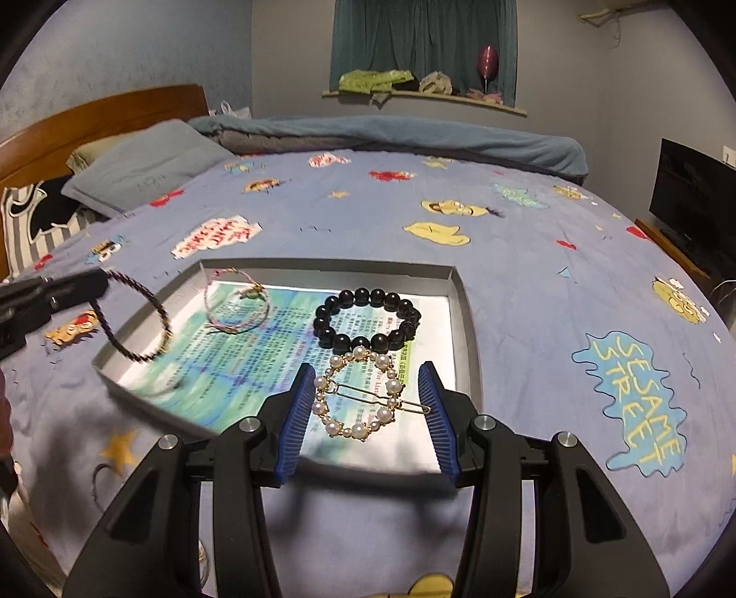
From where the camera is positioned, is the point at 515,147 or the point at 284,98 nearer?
the point at 515,147

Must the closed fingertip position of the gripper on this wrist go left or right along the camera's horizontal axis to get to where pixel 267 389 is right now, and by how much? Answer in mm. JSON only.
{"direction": "left", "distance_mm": 71}

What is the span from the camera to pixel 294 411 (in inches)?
3.46

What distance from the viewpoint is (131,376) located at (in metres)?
0.19

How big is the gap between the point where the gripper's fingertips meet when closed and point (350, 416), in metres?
0.06

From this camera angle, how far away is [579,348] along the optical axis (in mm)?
201

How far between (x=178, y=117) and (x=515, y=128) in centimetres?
234.8

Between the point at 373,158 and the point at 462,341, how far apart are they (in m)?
0.88

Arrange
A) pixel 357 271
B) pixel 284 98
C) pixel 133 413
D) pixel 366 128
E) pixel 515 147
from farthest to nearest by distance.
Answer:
pixel 284 98 → pixel 366 128 → pixel 515 147 → pixel 357 271 → pixel 133 413

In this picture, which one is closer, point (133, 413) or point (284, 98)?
point (133, 413)

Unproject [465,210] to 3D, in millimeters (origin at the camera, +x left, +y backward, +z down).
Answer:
(-189, -486, -170)

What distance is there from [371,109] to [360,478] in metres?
2.35

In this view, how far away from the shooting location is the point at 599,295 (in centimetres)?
26.4

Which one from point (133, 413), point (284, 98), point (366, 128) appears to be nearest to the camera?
point (133, 413)

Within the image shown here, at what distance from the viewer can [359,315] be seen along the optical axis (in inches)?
9.98

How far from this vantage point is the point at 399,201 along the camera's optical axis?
52.3cm

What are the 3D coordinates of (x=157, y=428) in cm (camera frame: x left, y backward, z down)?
(15.4, -15.4, 9.4)

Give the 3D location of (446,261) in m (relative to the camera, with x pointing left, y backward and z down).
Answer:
(-0.099, -0.330, -0.048)

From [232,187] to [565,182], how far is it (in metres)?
1.13

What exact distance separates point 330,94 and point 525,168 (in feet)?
5.58

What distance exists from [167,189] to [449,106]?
6.560ft

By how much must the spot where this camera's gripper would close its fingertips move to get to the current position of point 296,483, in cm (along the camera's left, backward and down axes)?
(3.9, -0.2, 6.5)

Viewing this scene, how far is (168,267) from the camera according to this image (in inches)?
13.89

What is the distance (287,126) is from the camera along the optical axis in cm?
103.5

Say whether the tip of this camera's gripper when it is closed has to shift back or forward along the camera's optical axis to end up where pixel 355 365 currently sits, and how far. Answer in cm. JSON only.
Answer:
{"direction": "forward", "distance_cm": 7.7}

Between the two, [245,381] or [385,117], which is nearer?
[245,381]

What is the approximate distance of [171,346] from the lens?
222 mm
